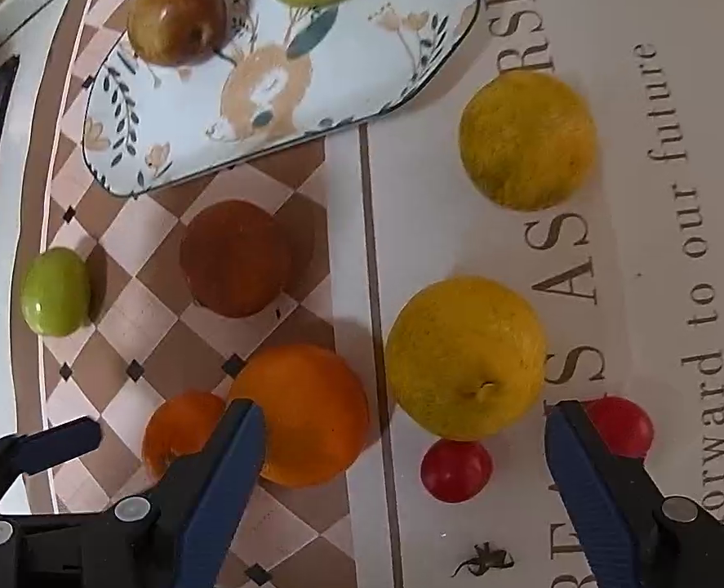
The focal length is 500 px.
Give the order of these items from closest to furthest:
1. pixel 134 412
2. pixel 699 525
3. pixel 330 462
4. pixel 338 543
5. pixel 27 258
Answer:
1. pixel 699 525
2. pixel 330 462
3. pixel 338 543
4. pixel 134 412
5. pixel 27 258

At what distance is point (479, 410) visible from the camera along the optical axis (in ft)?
0.53

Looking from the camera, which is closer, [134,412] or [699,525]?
[699,525]

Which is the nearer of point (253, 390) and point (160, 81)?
point (253, 390)

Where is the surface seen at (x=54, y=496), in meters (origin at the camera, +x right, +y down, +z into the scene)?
(-0.253, 0.164, 0.331)

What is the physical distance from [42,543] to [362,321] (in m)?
0.19

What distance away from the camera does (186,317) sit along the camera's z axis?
28.6 centimetres

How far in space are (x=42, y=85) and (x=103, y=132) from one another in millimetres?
192

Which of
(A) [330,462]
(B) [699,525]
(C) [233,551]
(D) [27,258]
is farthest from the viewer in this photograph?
(D) [27,258]

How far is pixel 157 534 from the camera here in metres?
0.07

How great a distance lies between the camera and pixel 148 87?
0.32 meters

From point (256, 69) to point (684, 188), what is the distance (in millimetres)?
244

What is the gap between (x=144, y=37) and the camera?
0.25 meters

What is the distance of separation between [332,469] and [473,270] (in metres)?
0.11

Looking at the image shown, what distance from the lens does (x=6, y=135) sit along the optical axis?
42.2 centimetres

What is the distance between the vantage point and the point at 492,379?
0.16 m

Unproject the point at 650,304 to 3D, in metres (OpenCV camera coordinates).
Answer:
(0.124, 0.005, 0.193)

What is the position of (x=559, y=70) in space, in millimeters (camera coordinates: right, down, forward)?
(96, -110, 217)

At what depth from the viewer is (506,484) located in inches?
8.22

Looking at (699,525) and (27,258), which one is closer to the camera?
(699,525)

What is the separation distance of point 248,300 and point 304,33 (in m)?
0.16

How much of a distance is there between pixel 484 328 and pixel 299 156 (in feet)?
0.51

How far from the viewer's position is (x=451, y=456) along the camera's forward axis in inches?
7.87
